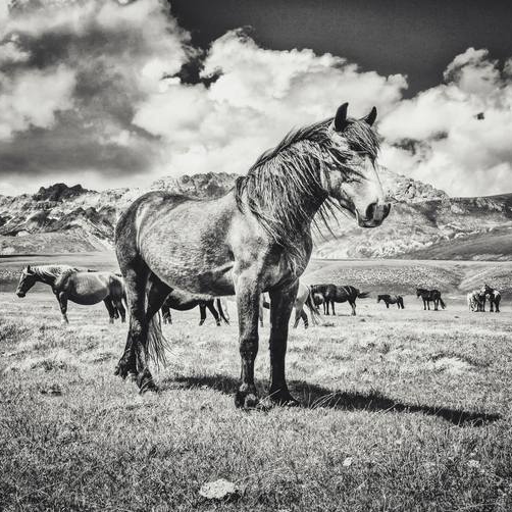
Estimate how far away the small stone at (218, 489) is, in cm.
317.4
